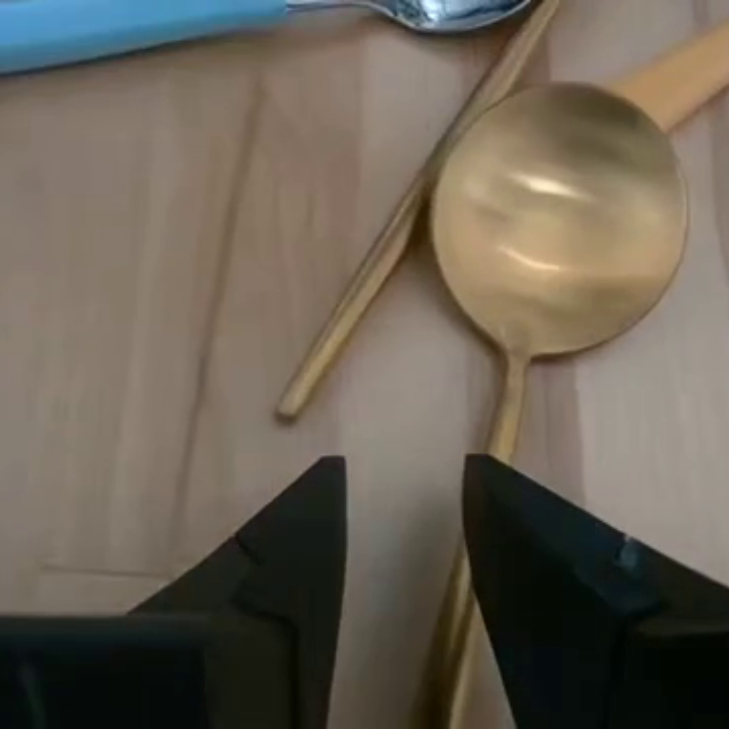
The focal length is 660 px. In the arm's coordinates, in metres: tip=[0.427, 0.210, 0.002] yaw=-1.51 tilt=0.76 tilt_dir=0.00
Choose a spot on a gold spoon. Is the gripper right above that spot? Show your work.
Gold spoon: pixel (559, 203)
Where the gripper would land: (398, 483)
Error right in the picture ~ 0.030 m
Error up in the picture ~ 0.050 m
Picture right, in the arm's axes = (cos(yaw), sin(yaw)) = (cos(-1.51), sin(-1.51)) = (0.061, -0.998)
Picture up, in the arm's axes = (-sin(yaw), cos(yaw)) = (0.998, 0.061)
Move = error right * picture right + error up * picture up = 0.030 * (0.061, -0.998) + 0.050 * (0.998, 0.061) = (0.052, -0.027) m
Target = tip + move = (0.427, 0.210) + (0.052, -0.027) = (0.479, 0.183) m
Length of the move = sqrt(0.052**2 + (-0.027)**2) = 0.059 m
Lined up (within 0.02 m)? 0.059 >= 0.02, so no
